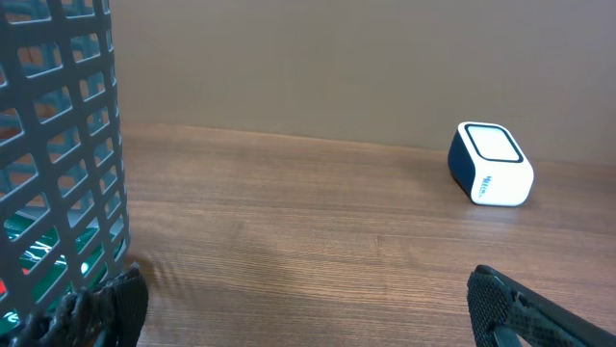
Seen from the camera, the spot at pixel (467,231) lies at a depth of 16.0 inches.
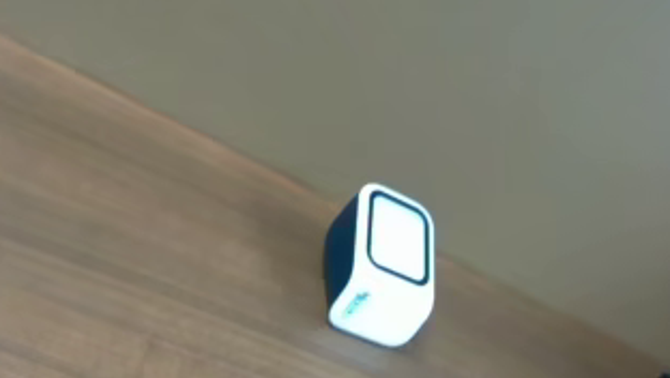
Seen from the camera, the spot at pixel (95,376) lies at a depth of 17.7 inches.
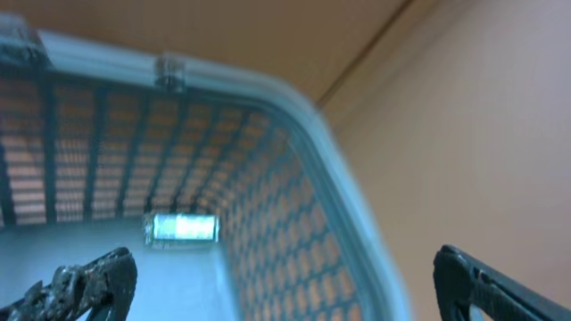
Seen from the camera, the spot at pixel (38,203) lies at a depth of 12.8 inches.
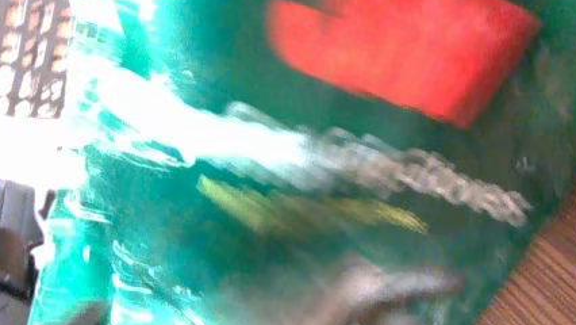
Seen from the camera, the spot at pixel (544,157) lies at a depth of 4.6 inches.
